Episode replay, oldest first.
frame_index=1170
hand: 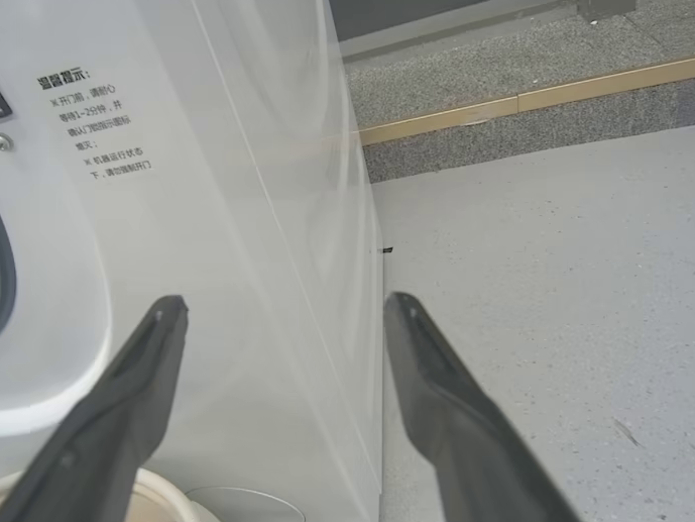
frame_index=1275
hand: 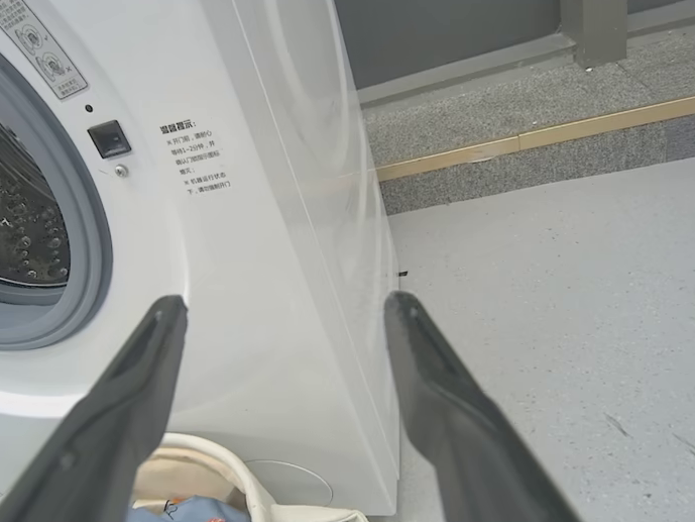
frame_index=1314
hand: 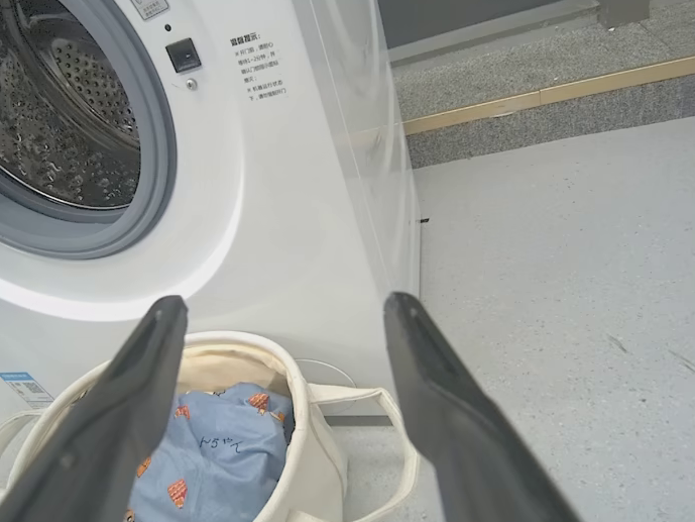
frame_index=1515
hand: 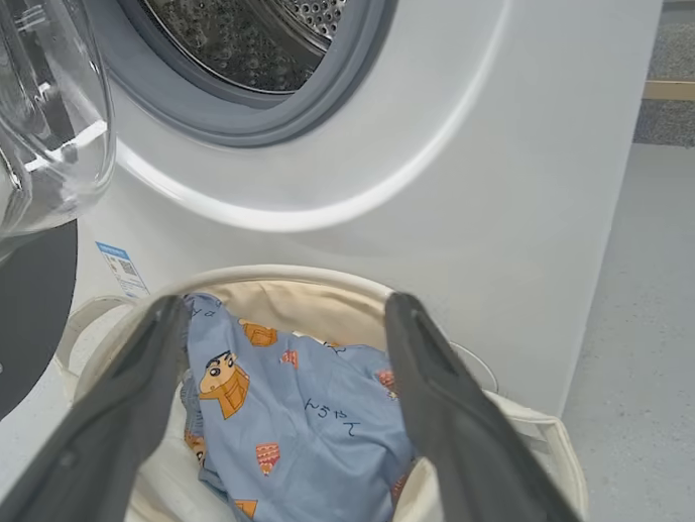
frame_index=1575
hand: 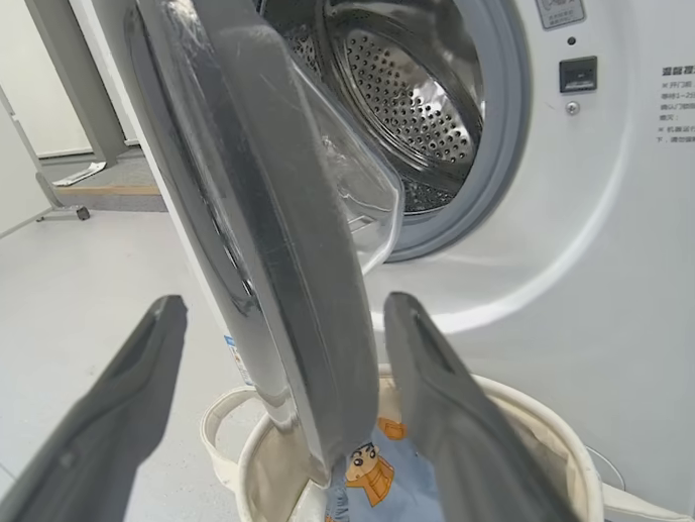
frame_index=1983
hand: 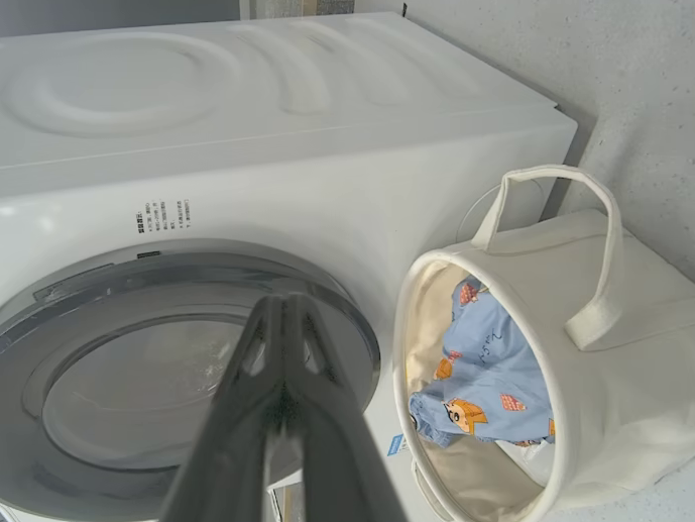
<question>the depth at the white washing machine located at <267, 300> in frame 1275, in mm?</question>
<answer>373</answer>
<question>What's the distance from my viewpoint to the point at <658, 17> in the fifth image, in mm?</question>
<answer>315</answer>
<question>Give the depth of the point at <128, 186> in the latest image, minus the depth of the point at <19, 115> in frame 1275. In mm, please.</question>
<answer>105</answer>
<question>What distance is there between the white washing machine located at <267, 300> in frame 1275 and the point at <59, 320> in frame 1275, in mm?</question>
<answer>221</answer>
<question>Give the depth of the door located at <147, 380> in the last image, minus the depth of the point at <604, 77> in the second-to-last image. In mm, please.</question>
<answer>244</answer>
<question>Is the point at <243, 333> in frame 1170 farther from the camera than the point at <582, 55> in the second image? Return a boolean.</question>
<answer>False</answer>
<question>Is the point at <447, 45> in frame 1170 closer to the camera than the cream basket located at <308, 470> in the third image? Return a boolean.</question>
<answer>False</answer>
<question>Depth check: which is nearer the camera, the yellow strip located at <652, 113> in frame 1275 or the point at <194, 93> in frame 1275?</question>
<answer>point at <194, 93> in frame 1275</answer>
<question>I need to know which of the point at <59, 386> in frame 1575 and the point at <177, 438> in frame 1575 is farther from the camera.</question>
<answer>point at <59, 386> in frame 1575</answer>
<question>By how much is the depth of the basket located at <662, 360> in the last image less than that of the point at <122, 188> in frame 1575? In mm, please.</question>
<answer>1592</answer>
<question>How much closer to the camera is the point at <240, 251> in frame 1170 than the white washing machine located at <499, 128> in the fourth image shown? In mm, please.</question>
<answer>88</answer>
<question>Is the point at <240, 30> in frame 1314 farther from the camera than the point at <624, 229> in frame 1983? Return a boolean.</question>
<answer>False</answer>
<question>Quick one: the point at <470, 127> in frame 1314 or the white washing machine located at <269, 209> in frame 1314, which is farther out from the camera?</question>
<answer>point at <470, 127> in frame 1314</answer>
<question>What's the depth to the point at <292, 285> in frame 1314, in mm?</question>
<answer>515</answer>
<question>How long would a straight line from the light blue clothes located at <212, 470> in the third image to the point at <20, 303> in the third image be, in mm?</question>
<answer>373</answer>
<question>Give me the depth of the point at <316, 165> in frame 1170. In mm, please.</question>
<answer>410</answer>
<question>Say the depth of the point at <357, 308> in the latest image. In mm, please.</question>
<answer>612</answer>
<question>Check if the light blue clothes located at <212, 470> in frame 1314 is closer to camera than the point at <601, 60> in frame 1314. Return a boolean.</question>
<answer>True</answer>
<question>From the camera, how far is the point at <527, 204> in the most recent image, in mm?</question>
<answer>622</answer>
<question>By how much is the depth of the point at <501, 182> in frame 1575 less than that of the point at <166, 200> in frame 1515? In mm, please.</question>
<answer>109</answer>
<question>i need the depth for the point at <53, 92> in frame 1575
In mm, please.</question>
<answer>2279</answer>
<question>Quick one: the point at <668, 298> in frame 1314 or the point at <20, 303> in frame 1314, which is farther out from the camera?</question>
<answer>point at <668, 298> in frame 1314</answer>
